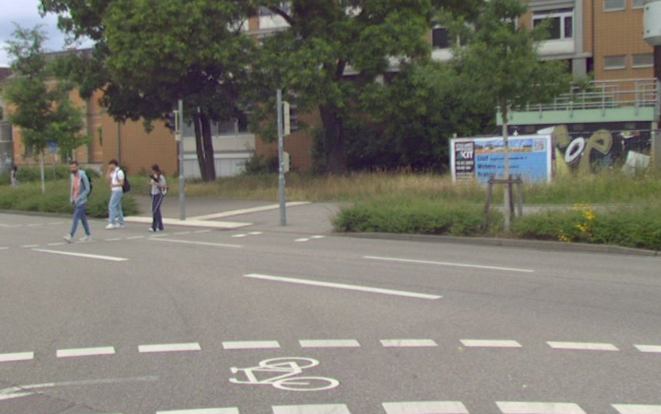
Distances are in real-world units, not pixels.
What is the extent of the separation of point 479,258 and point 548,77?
4330 millimetres

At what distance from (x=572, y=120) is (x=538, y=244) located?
1134cm

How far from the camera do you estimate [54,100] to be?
90.3ft

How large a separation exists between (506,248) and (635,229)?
7.56 feet

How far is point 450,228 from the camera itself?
1641cm

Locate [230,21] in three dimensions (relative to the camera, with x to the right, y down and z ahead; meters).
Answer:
(-3.87, -6.94, 29.02)

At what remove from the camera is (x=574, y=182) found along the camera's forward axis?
2384 cm

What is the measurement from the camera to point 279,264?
1319cm

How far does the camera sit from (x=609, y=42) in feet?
166

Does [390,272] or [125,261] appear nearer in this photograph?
[390,272]

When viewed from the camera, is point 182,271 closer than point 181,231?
Yes

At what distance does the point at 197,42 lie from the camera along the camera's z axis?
90.7ft

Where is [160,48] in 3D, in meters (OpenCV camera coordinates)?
(-6.17, -5.55, 26.99)

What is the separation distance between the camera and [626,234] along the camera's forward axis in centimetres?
1436

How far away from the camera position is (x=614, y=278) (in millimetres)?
11624

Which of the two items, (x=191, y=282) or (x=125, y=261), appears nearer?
(x=191, y=282)

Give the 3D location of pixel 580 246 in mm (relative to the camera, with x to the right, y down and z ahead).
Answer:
(4635, 704, 14892)

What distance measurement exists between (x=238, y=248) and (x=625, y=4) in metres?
42.0

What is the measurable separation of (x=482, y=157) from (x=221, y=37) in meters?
10.4

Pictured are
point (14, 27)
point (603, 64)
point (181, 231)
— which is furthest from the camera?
point (603, 64)

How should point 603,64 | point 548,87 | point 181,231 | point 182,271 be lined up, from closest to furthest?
point 182,271 → point 548,87 → point 181,231 → point 603,64

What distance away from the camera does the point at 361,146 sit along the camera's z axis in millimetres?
41729

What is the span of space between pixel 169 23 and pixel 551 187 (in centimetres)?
1422
